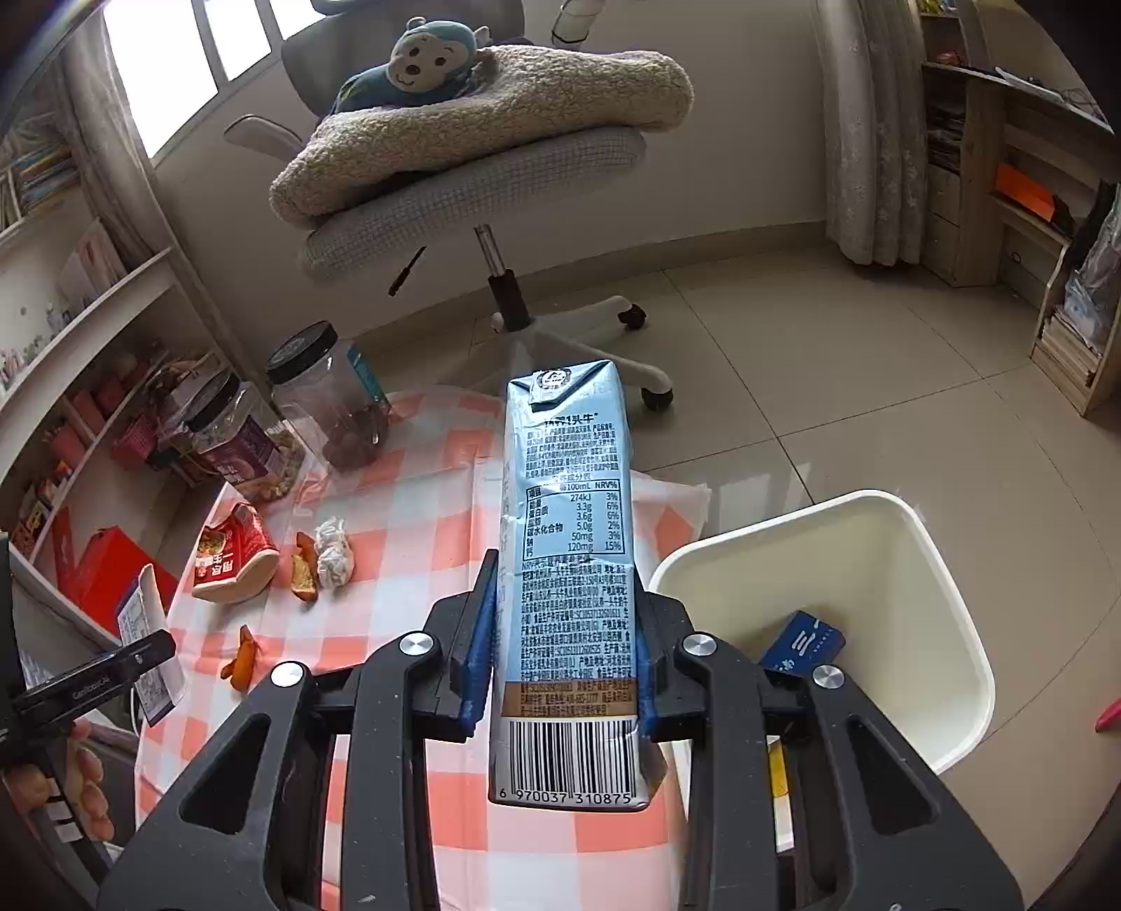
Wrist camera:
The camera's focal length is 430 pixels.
- line length the pale-blue milk carton located at [572, 561] to the dark-blue box located at [803, 642] (cm): 38.4
- the pale-blue milk carton est. width (cm): 3.0
- the white bin range from camera (cm): 25.8
- closer one (the pale-blue milk carton, the dark-blue box): pale-blue milk carton
